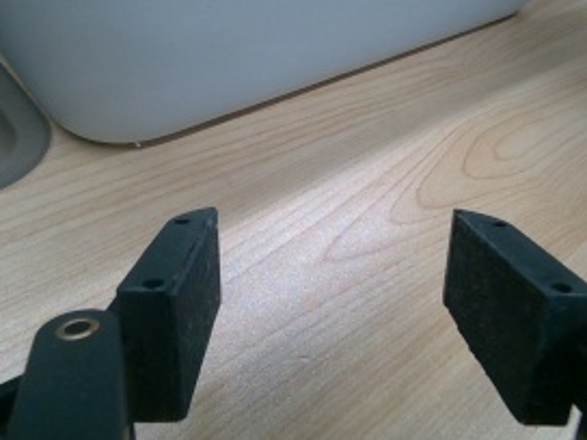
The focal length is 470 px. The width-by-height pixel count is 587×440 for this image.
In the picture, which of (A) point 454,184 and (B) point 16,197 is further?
(A) point 454,184

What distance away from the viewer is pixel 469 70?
24.0 centimetres

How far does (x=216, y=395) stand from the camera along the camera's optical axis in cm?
11.5

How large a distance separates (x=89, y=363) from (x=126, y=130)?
11.2 centimetres

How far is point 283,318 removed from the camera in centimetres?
13.2

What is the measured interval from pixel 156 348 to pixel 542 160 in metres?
0.19

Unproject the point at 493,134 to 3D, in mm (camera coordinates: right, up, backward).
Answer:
(88, 38, -207)

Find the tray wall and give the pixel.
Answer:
(244,33)

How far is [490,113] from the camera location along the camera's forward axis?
0.715ft

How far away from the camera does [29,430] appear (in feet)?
0.16

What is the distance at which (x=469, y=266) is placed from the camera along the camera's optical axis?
0.09m

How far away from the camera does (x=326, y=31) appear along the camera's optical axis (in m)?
0.18

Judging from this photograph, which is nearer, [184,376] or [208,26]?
[184,376]

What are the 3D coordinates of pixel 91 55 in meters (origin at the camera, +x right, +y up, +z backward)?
(-0.057, 0.047, -0.131)

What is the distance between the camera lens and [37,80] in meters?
0.15

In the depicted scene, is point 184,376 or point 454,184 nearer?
point 184,376

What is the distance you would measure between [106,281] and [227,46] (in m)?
0.08

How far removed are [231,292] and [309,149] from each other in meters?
0.07
